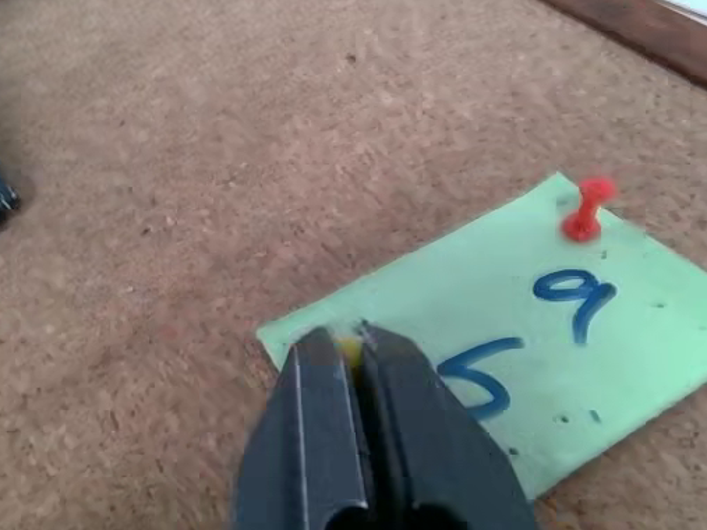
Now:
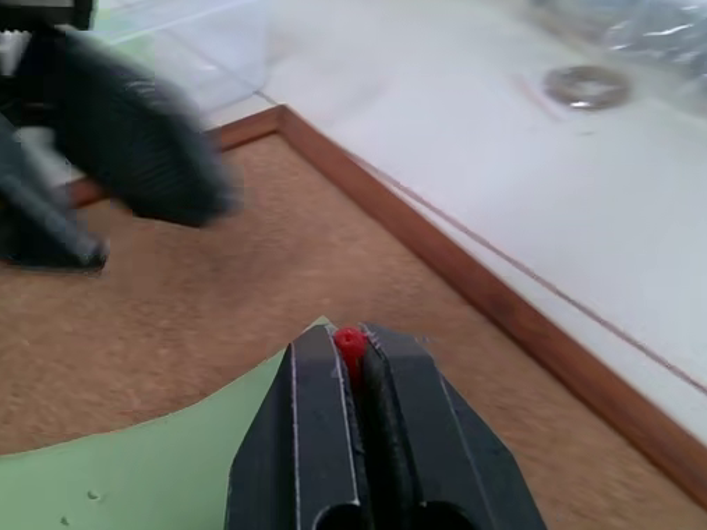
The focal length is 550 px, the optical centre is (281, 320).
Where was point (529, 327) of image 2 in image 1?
[647, 26]
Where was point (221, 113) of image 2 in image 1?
out of view
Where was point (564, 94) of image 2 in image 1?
out of view
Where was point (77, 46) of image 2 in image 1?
moved
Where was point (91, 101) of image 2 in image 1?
moved
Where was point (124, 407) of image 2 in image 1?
[108, 160]
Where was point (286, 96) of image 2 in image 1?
out of view
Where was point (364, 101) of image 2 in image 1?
out of view
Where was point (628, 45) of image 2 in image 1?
out of view
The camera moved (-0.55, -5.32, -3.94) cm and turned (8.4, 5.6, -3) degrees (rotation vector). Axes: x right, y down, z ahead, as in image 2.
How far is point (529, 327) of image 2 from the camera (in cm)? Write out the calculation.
In image 1: (647, 26)
Lens distortion: small
With the camera's turn undone = (647, 26) rotated by (-8.4, -5.6, 3) degrees = (566, 151)
Parallax in y = 151 - 327 = -176 px
Pixels from centre = 151 - 320 = -169 px
Depth = (focal length · move down - pixels from centre · move ahead) / parallax = (550 · (-5.32) - (-169) · (-3.94)) / (-176) = (-2926 - 665.86) / (-176) = -3591.86 / (-176) = 20.4 cm
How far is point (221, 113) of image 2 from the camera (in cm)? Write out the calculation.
In image 1: out of view, so can't triangulate
Depth ≈ 31.1 cm
